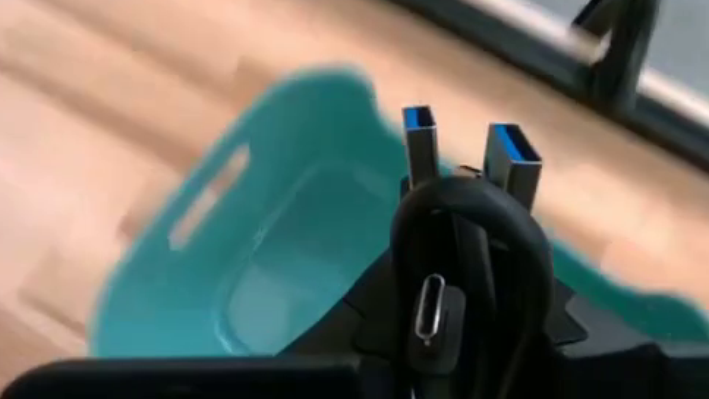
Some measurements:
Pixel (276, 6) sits 27 cm from the camera.
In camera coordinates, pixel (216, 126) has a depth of 26 cm.
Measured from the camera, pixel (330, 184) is 25 cm away.
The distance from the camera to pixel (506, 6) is 26 cm.
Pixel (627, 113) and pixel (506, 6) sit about 9 cm from each other.
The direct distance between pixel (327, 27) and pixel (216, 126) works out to 8 cm.
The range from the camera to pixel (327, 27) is 27 cm.
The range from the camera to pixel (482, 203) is 7 cm.
